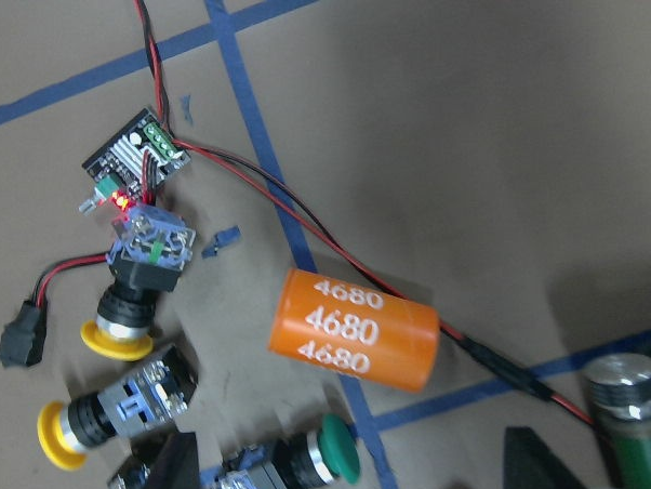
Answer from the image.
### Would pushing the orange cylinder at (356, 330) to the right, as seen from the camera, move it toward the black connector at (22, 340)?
no

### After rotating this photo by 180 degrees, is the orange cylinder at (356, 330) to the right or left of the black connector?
left

